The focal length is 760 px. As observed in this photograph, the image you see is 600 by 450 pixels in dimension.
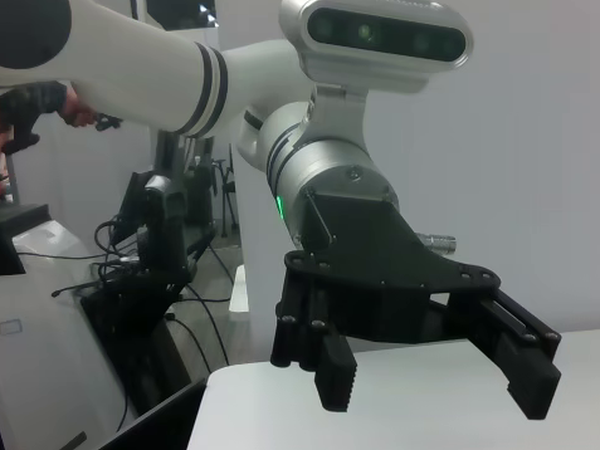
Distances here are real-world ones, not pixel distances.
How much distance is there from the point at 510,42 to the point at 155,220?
0.999m

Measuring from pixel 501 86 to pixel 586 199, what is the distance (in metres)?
0.148

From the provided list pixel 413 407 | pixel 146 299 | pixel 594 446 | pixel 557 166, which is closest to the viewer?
pixel 594 446

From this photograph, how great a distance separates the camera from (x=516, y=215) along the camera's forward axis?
79.1 centimetres

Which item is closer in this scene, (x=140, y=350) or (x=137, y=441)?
(x=137, y=441)

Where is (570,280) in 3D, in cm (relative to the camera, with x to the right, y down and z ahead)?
(28.6, 5.9, 80.3)

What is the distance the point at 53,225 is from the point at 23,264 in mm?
231

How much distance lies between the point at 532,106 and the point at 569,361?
254 mm

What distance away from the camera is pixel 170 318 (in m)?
1.875

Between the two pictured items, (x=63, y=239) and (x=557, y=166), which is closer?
(x=557, y=166)

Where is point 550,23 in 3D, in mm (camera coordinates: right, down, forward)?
(242, -195, 748)

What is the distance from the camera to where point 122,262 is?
1675 millimetres

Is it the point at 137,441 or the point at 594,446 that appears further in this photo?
the point at 137,441

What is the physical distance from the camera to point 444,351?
783 millimetres

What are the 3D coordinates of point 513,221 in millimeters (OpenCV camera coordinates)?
(223, -3, 793)

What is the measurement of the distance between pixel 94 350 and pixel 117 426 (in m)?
0.199

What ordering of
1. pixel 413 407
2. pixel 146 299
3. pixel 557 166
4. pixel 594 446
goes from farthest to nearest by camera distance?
pixel 146 299
pixel 557 166
pixel 413 407
pixel 594 446

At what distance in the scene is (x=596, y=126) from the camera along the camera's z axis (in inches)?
30.21

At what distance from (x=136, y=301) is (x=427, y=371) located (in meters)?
1.092

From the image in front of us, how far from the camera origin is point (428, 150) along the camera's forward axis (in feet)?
2.564

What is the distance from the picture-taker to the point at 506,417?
2.000 feet

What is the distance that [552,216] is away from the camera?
2.589 feet

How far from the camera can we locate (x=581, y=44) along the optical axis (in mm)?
751
